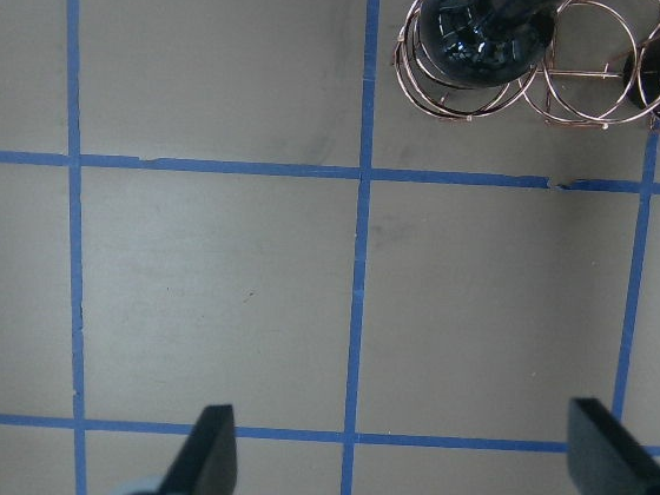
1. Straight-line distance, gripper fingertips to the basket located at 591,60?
37.9 centimetres
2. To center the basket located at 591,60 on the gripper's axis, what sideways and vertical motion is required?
17.7 centimetres to the right, 15.5 centimetres up
